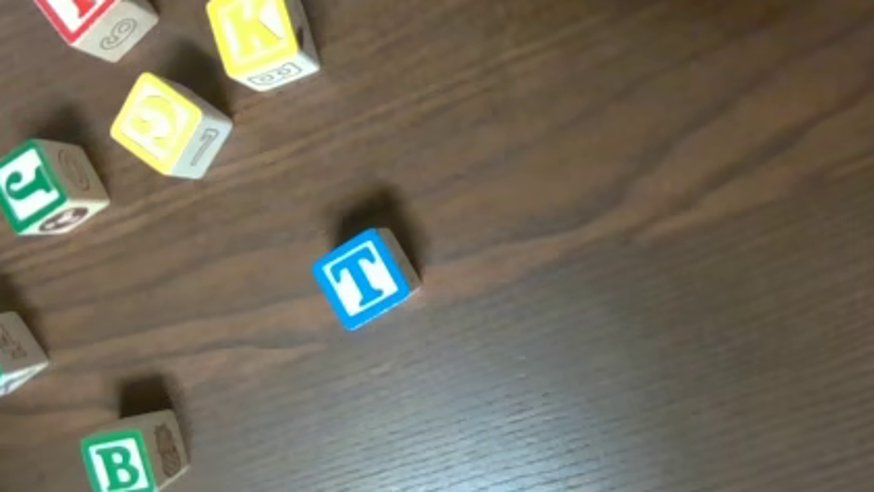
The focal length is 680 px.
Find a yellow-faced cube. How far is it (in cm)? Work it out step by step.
Position in the image: (169, 127)
Endpoints: (148, 161), (193, 94)
Size in the image = sqrt((193 - 148)**2 + (161 - 94)**2) = 81 px
Real size ~ 3.2 cm
Distance from the camera = focal length * real size / size in the image = 680 * 3.2 / 81 = 26.9 cm
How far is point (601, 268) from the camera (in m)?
0.28
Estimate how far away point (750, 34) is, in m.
0.26
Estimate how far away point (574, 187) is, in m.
0.27
